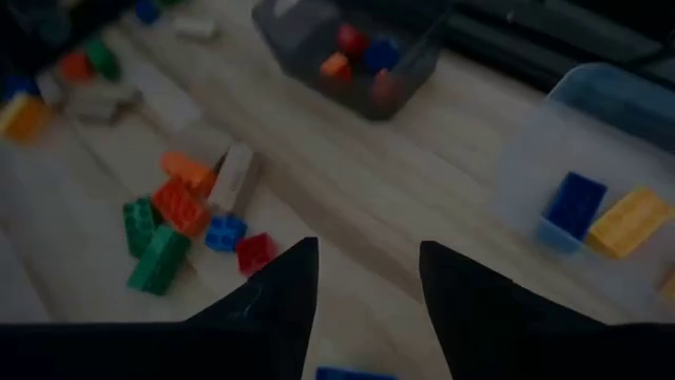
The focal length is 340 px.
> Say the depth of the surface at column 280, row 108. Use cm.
~42.8 cm
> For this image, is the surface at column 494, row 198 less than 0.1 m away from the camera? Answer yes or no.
no
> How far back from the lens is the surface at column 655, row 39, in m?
~1.315 m
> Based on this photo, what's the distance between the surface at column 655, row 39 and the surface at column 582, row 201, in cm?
~155.9 cm
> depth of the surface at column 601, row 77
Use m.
~0.290 m
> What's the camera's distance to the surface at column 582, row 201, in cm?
~28.8 cm
